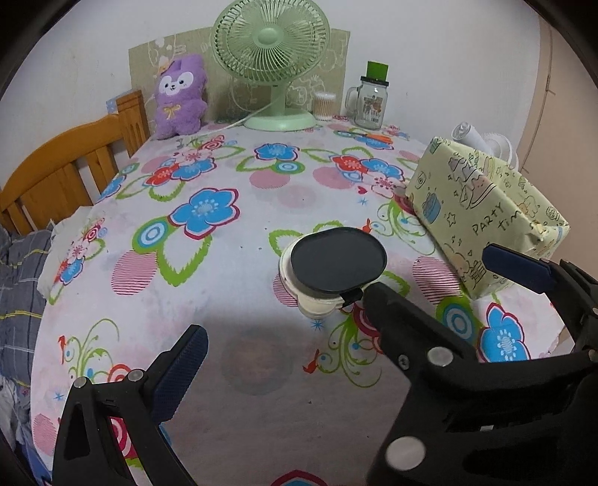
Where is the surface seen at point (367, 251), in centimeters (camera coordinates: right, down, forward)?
(5.0, -0.7, 17.0)

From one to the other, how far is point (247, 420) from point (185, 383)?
0.06m

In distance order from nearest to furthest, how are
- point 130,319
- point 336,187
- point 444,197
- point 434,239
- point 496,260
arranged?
point 496,260, point 130,319, point 444,197, point 434,239, point 336,187

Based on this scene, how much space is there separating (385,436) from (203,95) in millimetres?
720

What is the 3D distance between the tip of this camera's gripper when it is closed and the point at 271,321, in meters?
0.04

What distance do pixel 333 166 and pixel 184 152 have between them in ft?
0.91

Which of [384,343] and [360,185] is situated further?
[360,185]

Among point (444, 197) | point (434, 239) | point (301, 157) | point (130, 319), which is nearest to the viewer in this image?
point (130, 319)

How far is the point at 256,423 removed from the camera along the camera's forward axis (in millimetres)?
112

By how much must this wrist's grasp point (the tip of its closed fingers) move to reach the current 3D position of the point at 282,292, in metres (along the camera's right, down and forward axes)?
(-0.014, -0.011, 0.047)

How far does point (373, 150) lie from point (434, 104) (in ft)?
1.69

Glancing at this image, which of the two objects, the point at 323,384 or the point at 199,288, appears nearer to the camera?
the point at 323,384

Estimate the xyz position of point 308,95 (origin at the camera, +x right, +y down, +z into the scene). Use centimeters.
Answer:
(2.1, -46.7, 52.3)

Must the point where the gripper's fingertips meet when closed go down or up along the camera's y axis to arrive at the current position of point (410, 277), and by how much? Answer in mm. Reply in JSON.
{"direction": "up", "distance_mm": 20}

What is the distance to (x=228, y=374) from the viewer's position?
0.431 feet

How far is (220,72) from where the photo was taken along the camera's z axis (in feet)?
1.36

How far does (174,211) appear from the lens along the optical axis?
237 millimetres

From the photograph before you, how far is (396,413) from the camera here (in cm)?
11.7

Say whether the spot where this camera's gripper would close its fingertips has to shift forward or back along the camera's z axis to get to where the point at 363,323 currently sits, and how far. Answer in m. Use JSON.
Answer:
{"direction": "forward", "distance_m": 0.032}

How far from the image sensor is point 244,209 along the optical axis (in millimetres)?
242

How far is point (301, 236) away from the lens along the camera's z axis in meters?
0.22

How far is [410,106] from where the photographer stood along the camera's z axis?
1.908 ft

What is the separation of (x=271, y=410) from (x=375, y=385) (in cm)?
6.9

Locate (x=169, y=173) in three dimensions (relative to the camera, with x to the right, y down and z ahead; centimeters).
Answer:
(-20.6, -13.7, 29.9)

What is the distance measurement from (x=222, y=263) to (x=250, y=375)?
99 mm

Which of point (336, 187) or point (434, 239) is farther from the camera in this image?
point (336, 187)

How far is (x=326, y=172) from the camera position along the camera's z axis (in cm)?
30.8
